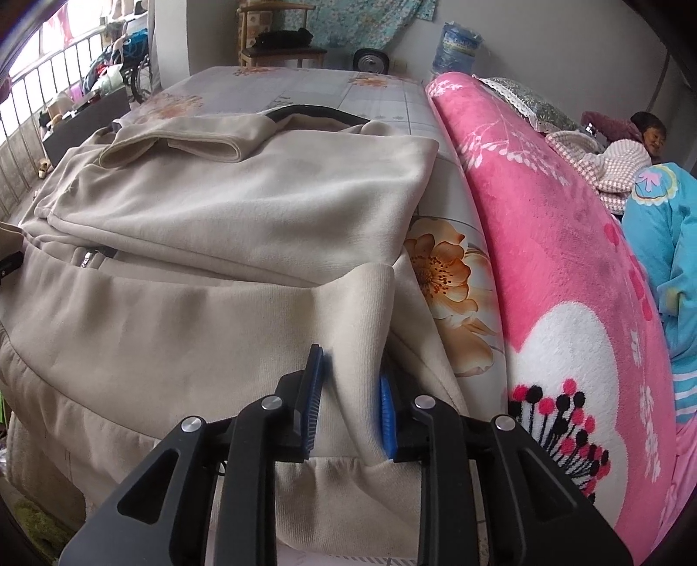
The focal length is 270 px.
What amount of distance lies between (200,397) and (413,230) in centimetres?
16.4

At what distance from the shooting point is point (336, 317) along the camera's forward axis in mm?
125

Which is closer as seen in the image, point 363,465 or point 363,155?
point 363,465

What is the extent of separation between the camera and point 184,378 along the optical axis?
111 mm

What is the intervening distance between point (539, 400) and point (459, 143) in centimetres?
34.7

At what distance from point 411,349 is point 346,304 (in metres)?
0.037

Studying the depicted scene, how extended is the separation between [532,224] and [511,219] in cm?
2.1

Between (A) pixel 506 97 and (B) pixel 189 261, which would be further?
(A) pixel 506 97

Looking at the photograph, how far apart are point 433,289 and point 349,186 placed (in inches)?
3.37

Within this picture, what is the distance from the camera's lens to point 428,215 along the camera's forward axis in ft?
0.605

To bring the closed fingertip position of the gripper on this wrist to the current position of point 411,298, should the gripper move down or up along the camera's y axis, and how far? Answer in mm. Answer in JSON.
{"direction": "up", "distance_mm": 32}

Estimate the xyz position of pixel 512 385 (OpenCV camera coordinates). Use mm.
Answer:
(101, 59, 132)

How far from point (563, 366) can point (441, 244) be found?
115 mm

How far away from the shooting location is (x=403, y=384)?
0.089 metres

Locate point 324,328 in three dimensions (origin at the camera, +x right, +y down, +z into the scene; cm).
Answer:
(-1.0, 1.9, 12.8)

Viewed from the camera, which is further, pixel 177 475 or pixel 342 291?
pixel 342 291

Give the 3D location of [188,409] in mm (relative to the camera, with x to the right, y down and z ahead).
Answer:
(-76, 58, 104)

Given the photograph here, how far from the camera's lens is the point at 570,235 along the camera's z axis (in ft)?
0.584

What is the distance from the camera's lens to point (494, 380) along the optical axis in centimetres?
12.2

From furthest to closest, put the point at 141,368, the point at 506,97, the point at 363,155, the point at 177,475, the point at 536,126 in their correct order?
the point at 506,97 > the point at 536,126 > the point at 363,155 > the point at 141,368 > the point at 177,475

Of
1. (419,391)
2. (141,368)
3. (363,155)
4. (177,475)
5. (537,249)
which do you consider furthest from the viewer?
(363,155)

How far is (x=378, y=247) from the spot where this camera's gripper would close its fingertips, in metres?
0.063

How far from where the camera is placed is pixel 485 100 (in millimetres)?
378

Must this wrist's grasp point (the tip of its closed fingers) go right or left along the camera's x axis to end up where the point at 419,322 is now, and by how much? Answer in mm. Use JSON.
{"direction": "right", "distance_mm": 34}

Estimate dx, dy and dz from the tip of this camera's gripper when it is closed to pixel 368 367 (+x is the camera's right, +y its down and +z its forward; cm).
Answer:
(0.8, -0.6, -3.0)

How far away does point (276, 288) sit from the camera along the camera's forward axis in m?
0.134

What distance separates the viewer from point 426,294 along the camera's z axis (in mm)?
149
